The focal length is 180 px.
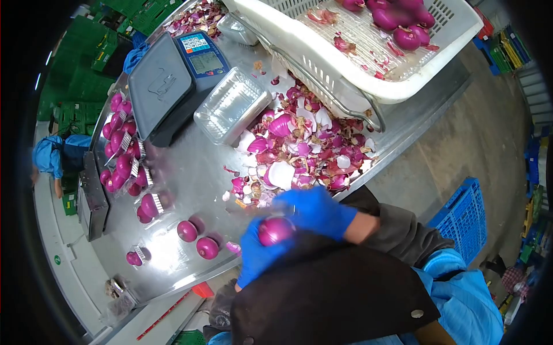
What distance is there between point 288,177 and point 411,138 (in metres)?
0.357

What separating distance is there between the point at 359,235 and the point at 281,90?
40.6 cm

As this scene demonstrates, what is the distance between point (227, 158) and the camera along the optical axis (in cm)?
48.5

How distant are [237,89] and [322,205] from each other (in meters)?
0.364

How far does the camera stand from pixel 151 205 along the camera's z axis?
1.587 ft

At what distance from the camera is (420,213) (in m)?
1.440

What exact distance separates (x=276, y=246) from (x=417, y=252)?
0.795 ft

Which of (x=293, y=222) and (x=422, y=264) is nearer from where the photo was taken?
(x=422, y=264)

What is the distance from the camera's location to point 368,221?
0.288 m

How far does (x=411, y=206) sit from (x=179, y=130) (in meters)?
1.833

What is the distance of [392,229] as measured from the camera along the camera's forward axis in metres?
0.243

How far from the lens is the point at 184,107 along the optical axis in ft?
1.328

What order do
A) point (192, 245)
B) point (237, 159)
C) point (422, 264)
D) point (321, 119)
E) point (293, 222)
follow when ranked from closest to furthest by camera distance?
1. point (422, 264)
2. point (293, 222)
3. point (321, 119)
4. point (237, 159)
5. point (192, 245)

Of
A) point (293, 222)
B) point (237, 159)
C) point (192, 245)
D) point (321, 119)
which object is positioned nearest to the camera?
point (293, 222)

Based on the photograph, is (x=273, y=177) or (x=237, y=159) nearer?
(x=273, y=177)

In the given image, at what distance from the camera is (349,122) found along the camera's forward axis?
1.337ft

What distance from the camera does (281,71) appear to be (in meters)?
0.325

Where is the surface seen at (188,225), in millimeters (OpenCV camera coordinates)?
(-329, 164, 481)

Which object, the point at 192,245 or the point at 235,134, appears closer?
the point at 235,134

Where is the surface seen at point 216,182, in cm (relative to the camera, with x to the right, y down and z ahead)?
(-22.3, 2.3, 49.6)

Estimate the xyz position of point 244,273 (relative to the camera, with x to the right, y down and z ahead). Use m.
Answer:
(-0.085, 0.183, 0.281)

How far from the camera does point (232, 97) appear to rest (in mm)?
427

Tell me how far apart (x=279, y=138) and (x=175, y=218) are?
48.8 centimetres
